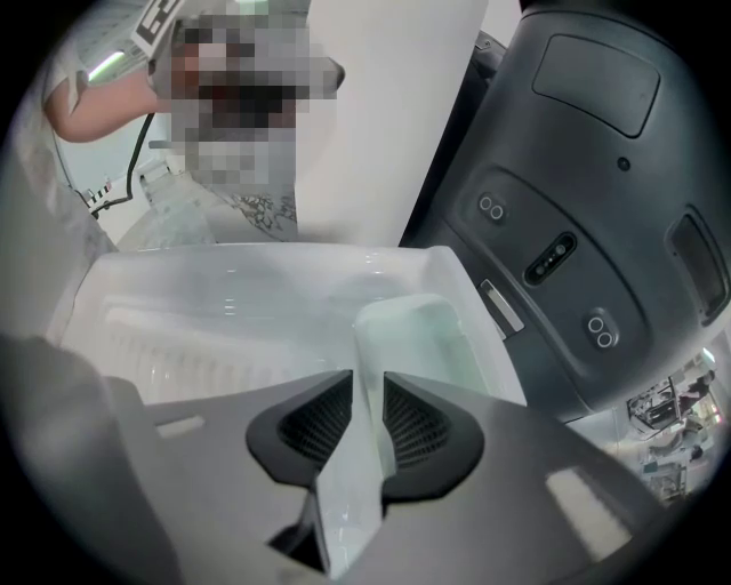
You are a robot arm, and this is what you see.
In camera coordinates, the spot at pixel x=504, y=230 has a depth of 22cm.
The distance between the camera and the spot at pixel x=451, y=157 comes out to 28cm.
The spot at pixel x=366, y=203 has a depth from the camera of 32cm.
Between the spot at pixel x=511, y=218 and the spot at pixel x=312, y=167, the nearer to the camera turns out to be the spot at pixel x=511, y=218.
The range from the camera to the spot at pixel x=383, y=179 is 28cm.
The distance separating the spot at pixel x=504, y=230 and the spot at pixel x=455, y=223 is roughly 10cm.
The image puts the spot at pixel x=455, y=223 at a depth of 30cm.
